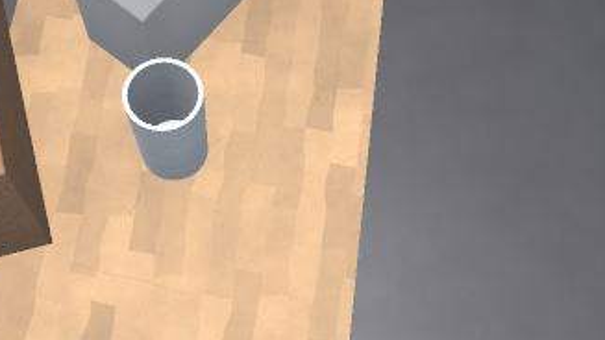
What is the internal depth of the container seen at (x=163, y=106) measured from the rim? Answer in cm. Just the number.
6
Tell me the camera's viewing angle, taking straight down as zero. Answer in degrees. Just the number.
22
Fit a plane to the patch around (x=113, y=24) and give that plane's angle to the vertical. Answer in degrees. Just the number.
0
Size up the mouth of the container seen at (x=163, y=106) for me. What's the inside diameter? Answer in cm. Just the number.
3
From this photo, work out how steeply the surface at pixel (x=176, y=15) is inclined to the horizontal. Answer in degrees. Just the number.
90
